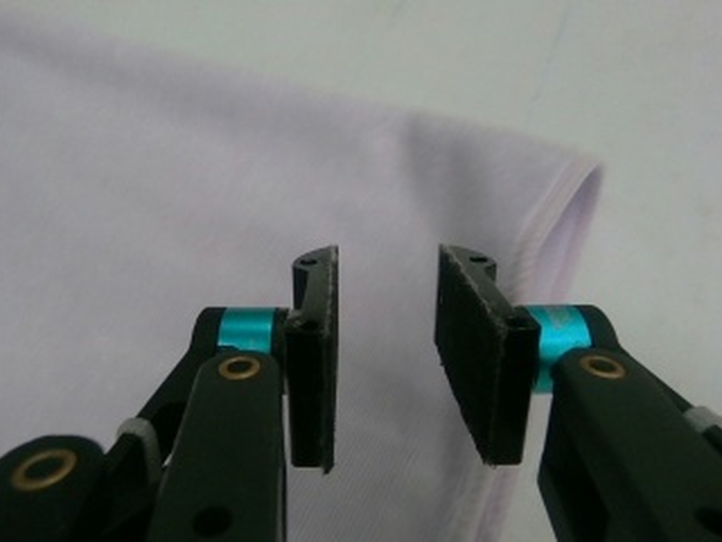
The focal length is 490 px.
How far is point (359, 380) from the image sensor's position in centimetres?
14.1

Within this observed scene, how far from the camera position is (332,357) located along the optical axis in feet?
0.26

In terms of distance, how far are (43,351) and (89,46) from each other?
15.9 cm

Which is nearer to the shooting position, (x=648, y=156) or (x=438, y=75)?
(x=648, y=156)

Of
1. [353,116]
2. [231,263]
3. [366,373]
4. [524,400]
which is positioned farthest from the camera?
[353,116]

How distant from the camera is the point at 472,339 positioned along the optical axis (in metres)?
0.09

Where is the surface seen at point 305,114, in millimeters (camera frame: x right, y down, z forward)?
(-22, -62, 193)

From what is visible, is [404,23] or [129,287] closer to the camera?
[129,287]

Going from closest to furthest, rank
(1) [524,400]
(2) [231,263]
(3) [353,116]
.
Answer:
(1) [524,400] < (2) [231,263] < (3) [353,116]

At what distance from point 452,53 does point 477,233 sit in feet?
0.30

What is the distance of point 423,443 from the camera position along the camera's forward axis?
131mm

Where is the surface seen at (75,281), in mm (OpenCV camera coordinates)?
(-99, 4, 163)

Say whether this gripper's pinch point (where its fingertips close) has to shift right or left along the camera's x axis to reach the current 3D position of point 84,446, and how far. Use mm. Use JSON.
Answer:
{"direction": "left", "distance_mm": 37}

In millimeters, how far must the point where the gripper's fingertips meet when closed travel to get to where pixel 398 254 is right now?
50

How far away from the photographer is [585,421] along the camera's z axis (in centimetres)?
6.5

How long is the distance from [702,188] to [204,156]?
0.575 ft

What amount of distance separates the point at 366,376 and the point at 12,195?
158mm

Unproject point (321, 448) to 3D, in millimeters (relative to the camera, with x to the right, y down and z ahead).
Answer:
(-7, 30, 81)

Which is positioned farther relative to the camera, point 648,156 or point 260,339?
point 648,156

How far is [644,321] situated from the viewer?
0.14 metres

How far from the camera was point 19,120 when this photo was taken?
208mm

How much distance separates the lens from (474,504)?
0.12 metres

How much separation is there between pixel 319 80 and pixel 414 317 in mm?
112

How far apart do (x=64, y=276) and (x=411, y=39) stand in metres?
0.17

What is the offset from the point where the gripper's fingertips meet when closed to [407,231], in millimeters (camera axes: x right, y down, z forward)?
(12, -22, 51)

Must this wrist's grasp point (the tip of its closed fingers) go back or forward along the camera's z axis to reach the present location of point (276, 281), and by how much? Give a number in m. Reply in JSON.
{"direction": "forward", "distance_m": 0.045}

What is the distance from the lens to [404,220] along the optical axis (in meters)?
0.17
